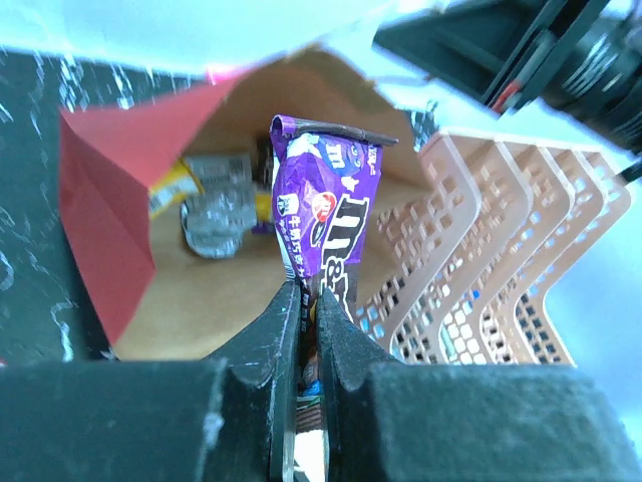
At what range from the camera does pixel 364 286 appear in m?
0.418

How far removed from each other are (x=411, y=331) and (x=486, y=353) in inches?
4.05

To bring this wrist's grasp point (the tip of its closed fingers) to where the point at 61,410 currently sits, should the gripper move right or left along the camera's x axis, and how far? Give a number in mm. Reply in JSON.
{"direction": "left", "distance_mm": 18}

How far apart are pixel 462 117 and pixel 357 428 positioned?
0.997 m

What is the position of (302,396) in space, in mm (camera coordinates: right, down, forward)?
(-4, 50, 128)

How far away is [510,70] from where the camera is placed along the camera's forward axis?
0.240m

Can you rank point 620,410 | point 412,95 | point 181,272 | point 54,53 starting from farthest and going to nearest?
point 412,95 → point 620,410 → point 54,53 → point 181,272

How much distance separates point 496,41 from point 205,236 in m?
0.358

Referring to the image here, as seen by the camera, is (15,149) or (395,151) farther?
(15,149)

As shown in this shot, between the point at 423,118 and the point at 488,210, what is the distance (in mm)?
564

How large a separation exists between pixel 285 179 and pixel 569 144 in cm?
44.5

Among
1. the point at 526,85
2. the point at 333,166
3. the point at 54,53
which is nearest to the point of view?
the point at 333,166

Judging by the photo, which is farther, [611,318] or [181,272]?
[611,318]

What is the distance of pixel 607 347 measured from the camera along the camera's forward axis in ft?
2.264

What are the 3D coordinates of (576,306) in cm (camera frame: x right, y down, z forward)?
(49.1, 11.8, 72.7)

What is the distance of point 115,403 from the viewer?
31 millimetres

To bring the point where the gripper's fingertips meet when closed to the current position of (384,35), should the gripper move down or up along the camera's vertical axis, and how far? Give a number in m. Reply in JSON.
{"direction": "up", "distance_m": 0.148}

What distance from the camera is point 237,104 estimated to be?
0.382 m

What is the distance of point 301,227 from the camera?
5.44 inches

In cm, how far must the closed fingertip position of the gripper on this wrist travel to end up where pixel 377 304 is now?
30.5

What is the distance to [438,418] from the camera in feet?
0.100

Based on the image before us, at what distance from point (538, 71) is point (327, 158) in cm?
17.3

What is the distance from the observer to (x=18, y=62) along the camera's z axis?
0.505m

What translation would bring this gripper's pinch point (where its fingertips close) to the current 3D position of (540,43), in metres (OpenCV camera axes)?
(0.133, -0.135, 0.076)

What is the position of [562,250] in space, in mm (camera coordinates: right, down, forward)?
(313, 9, 490)

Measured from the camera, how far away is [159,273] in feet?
1.411
